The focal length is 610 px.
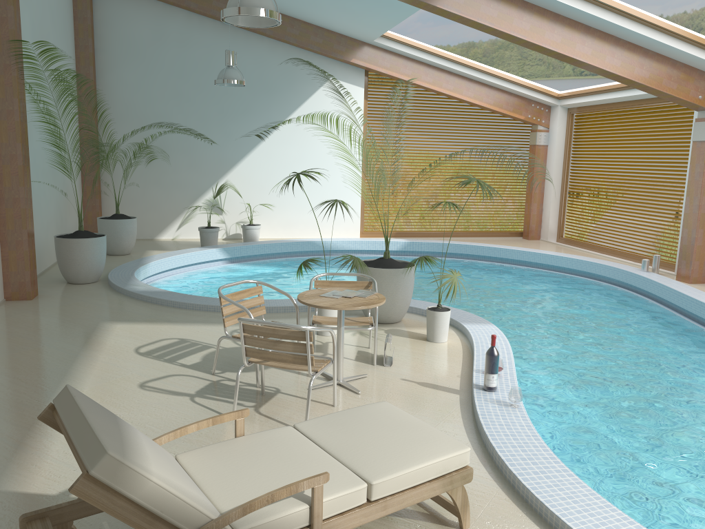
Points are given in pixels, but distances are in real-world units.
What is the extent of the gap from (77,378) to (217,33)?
924 cm

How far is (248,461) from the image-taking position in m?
2.77

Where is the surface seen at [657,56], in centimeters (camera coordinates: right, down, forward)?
(435, -298, 873)

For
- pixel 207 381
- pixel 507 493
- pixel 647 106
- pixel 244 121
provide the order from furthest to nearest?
pixel 244 121, pixel 647 106, pixel 207 381, pixel 507 493

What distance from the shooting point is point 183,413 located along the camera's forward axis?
170 inches

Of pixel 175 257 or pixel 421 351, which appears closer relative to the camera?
pixel 421 351

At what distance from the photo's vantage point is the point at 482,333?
6.21 m

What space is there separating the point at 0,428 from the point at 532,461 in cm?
340

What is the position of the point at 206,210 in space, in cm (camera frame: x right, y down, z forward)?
(-308, -114, 1284)

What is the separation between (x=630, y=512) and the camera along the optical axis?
3695mm

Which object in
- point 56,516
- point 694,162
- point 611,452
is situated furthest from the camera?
point 694,162

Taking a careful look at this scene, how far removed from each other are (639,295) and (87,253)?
8346mm

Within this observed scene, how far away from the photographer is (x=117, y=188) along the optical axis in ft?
40.6

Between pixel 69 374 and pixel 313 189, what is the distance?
8775mm

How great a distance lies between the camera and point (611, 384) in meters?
5.83

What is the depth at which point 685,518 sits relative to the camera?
3.65 m

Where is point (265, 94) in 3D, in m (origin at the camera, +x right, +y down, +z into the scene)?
(-1.81, -3.54, 12.70)

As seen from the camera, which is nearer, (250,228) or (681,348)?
(681,348)

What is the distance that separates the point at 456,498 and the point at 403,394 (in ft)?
5.93

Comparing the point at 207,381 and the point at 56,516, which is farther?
the point at 207,381

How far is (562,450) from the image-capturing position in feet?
14.6

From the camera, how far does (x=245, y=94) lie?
496 inches

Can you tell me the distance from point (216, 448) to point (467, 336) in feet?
12.8
